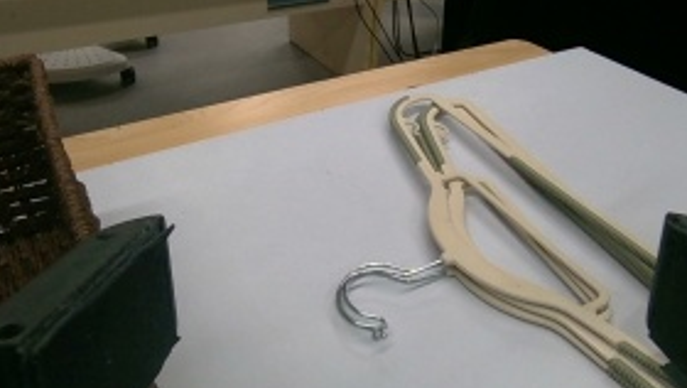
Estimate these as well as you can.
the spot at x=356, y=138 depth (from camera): 48.7 cm
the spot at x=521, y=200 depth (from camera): 42.2 cm
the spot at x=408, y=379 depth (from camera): 28.6 cm
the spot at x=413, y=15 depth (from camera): 202.7 cm
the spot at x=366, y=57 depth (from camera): 184.4 cm
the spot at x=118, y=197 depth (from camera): 40.3 cm
